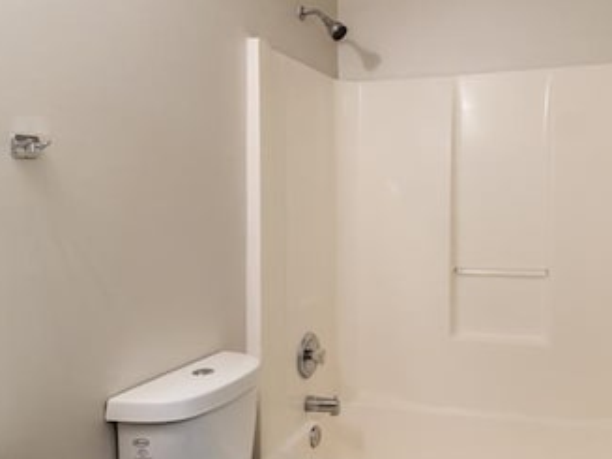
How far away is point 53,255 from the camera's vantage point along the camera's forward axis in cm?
123

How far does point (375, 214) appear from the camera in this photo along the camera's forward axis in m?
2.39

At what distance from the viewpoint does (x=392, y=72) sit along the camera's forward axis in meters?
2.44

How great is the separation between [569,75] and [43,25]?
1753 mm

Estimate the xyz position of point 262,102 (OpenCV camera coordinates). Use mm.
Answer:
(-123, -410, 1854)

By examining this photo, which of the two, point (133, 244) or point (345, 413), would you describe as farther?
point (345, 413)

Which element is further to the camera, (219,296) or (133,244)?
(219,296)

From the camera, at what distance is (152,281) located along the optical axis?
1.48 metres

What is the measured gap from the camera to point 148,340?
1463 millimetres

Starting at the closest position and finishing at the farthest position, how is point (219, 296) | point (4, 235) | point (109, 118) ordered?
1. point (4, 235)
2. point (109, 118)
3. point (219, 296)

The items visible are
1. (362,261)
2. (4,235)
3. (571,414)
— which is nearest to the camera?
(4,235)

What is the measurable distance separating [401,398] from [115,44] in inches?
67.5

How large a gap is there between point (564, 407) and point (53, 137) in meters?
1.94

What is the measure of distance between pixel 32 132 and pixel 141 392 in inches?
24.2

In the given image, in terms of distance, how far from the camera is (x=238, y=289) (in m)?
1.80

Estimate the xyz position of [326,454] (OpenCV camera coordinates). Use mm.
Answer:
(90, 865, 2115)

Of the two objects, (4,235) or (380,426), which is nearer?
(4,235)

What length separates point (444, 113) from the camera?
225 cm

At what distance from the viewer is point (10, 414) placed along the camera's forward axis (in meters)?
1.15

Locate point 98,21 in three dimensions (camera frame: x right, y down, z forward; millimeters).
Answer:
(-443, -458, 1342)

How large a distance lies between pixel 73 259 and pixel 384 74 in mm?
1634

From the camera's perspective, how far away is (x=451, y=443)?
7.07ft

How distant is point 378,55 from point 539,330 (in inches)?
54.7
